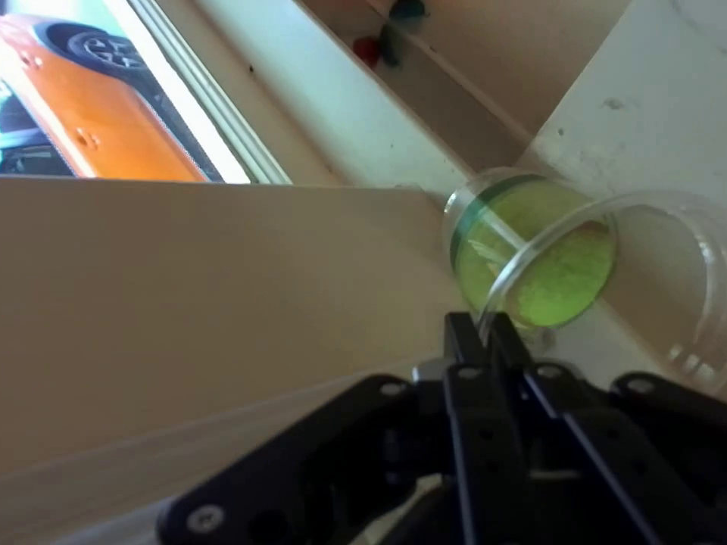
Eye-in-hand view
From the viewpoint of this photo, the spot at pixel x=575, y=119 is 391mm away.
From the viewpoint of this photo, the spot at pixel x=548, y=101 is 625mm away.
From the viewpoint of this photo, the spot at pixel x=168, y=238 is 244mm away.
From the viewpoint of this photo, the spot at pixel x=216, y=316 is 223mm away.
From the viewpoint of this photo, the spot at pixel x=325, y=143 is 477mm away.
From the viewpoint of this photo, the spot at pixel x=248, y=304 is 236mm away.
